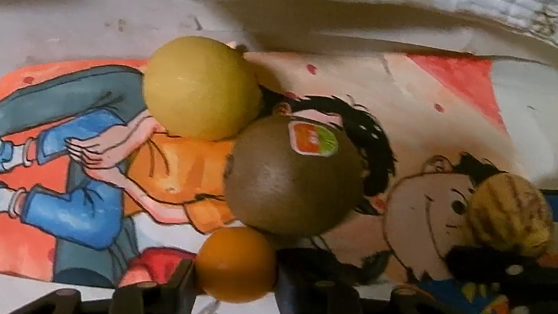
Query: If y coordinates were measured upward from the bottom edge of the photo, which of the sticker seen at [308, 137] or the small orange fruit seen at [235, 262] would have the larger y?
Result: the sticker
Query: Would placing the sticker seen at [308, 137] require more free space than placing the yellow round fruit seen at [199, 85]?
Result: no
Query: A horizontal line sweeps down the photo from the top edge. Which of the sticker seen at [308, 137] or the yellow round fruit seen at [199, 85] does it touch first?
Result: the yellow round fruit
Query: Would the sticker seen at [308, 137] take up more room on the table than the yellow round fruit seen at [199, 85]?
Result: no
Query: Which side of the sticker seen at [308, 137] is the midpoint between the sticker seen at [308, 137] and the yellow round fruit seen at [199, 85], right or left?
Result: left
